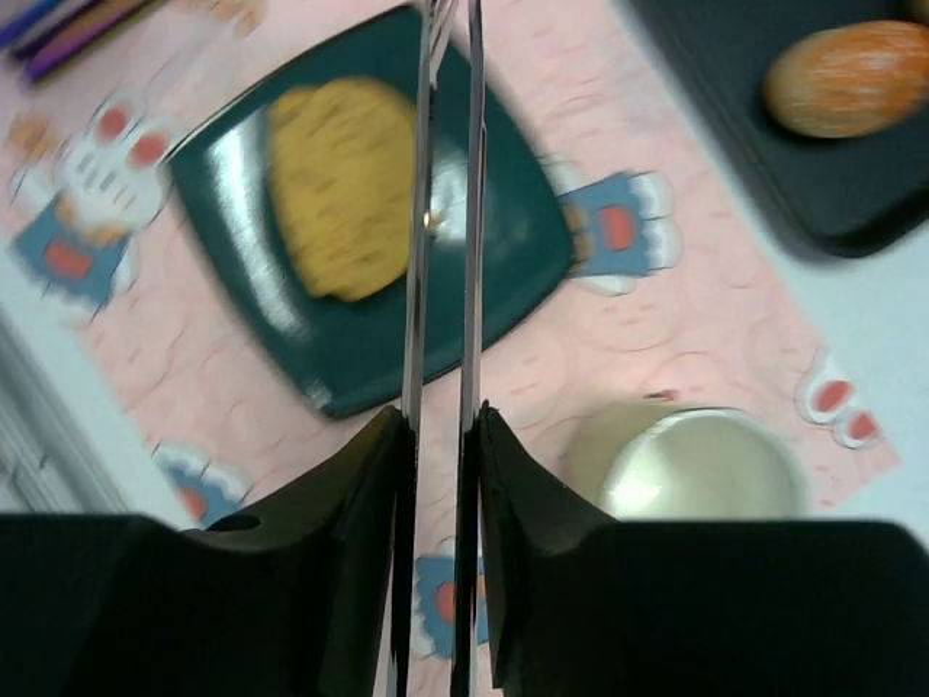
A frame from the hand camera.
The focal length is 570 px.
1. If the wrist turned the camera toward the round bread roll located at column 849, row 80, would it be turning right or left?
Right.
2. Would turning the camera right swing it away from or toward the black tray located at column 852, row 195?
Toward.
